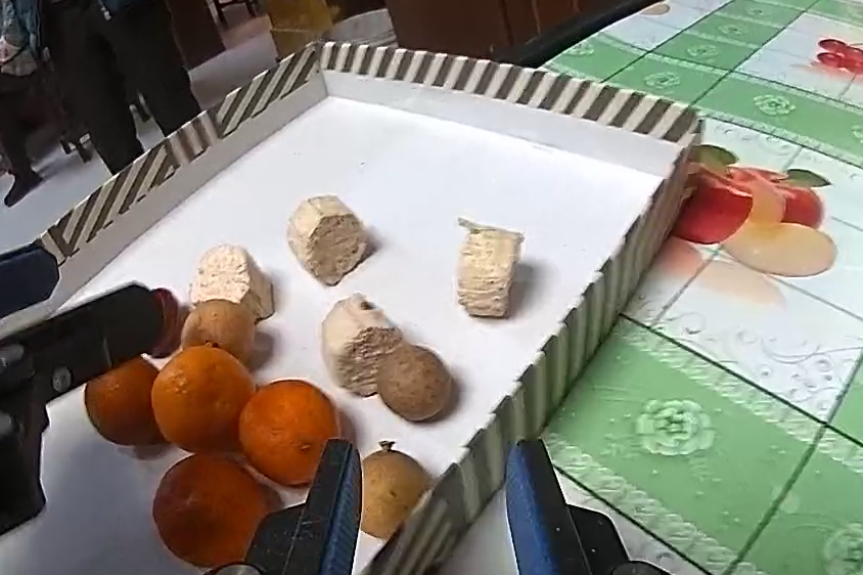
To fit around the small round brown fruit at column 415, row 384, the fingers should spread twenty-three millimetres.
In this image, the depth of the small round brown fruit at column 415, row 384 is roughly one hundred seventy-nine millimetres.
